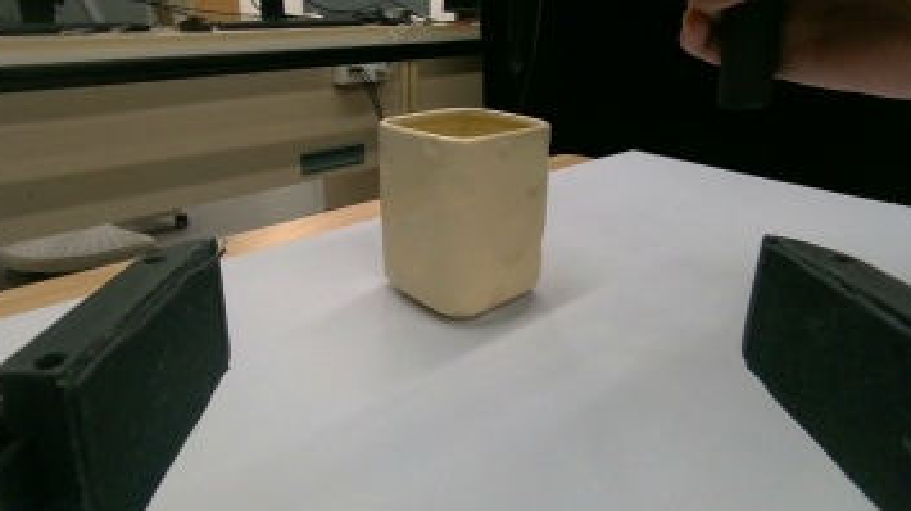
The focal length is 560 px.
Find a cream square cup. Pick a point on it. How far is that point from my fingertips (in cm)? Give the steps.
Where the fingertips would meet: at (471, 263), depth ≈ 11.4 cm
Cream square cup: at (463, 155), depth ≈ 28.3 cm
Ahead = object depth - fingertip depth = 28.3 - 11.4 = 16.9 cm
Right of the fingertips ≈ 1.0 cm
Down from the fingertips ≈ -4.3 cm
Distance = √(ahead² + right² + down²) = √(16.9² + 1.0² + (-4.3)²) = 17.5 cm
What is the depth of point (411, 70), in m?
1.654
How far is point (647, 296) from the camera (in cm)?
35.0
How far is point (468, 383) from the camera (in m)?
0.272
